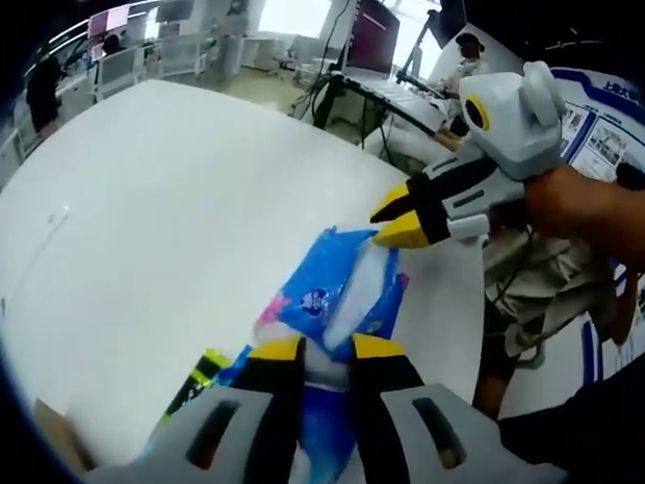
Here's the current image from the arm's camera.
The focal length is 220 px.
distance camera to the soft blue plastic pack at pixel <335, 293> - 14.1 centimetres
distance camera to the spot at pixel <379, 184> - 34.1 centimetres
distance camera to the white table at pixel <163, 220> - 19.7 centimetres
